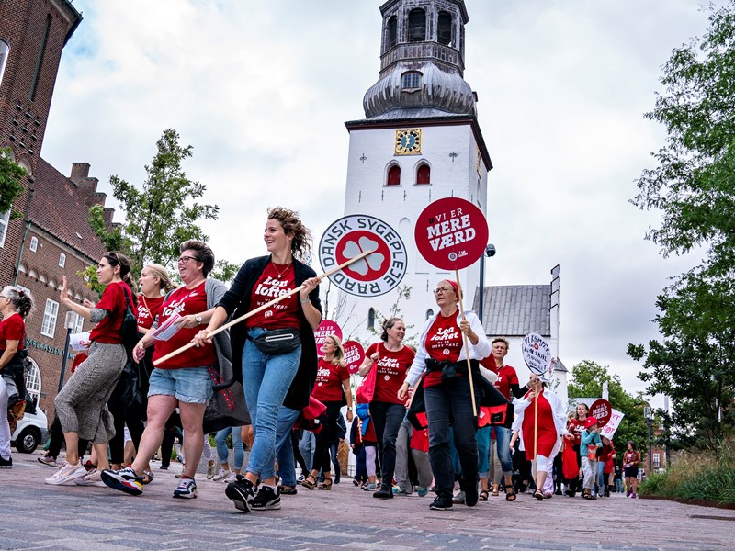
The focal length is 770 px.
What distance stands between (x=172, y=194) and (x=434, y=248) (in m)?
15.5

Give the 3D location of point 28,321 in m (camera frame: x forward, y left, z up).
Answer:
(33.74, 15.11, -2.07)

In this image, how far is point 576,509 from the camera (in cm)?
894

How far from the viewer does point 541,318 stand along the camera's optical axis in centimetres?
6586

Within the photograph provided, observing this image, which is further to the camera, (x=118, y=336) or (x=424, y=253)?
(x=424, y=253)

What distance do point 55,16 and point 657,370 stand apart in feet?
103

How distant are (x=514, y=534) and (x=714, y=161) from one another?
15.9m

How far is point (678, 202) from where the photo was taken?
19.7 meters

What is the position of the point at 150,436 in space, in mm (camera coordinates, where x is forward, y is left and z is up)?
(5564, 1584, -1176)

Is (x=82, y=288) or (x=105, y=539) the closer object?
(x=105, y=539)

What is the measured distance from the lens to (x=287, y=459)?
7.28 meters

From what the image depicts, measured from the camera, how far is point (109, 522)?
11.8 ft

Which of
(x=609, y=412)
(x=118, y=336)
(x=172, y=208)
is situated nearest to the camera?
(x=118, y=336)

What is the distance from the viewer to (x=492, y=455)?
1328 cm

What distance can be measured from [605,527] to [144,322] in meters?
4.19

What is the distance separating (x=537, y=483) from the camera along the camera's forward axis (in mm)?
11174

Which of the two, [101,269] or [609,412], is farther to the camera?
[609,412]

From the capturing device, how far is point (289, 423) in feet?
19.3

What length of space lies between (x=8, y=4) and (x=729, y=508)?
3126cm

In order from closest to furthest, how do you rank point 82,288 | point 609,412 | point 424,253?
point 424,253
point 609,412
point 82,288

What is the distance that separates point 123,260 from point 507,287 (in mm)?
64487

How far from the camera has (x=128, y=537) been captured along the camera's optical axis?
3106 mm

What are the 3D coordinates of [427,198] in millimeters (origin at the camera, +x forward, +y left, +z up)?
(57267, -4434, 5671)
